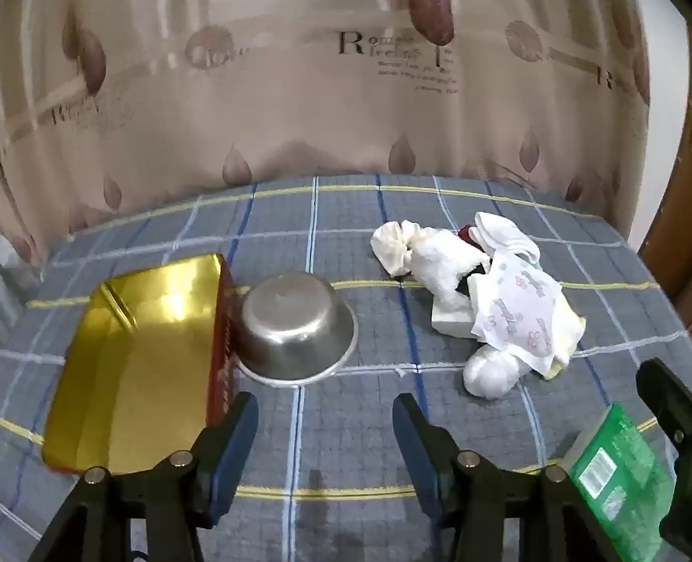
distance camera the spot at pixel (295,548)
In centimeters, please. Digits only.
15.0
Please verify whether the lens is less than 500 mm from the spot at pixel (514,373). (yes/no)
yes
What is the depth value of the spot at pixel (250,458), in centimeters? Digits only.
20.2
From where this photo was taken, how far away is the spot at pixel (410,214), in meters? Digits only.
0.459
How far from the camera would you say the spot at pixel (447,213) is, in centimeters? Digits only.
46.8
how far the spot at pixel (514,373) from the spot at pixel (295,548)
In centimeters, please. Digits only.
21.9
